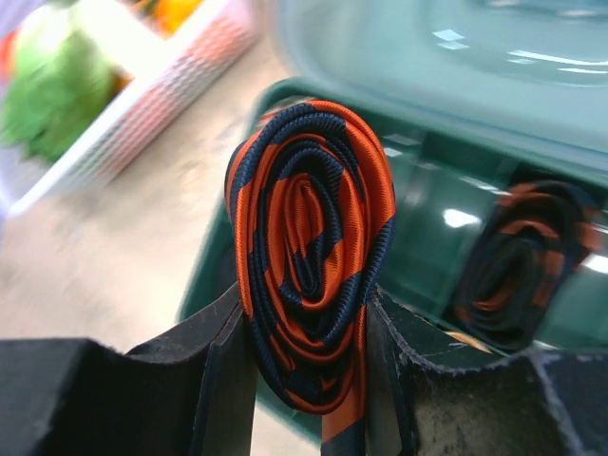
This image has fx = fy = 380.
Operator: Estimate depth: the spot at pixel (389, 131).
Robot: about 28.0 centimetres
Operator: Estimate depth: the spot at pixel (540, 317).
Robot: about 22.5 centimetres
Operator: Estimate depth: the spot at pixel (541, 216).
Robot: about 22.2 centimetres
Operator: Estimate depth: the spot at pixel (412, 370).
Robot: about 6.3 centimetres
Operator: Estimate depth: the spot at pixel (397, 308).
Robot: about 10.5 centimetres
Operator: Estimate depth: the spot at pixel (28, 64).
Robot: about 36.6 centimetres
